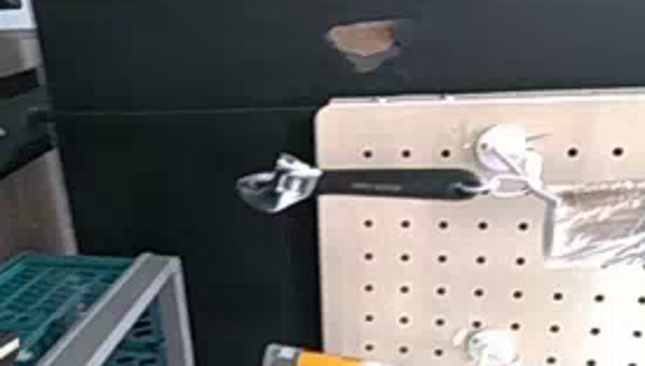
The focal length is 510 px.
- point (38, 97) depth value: 45.0 centimeters.
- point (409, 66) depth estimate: 43.7 centimeters.
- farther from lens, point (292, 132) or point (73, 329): Point (292, 132).
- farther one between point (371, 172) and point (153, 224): Point (153, 224).
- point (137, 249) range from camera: 50.4 centimeters.
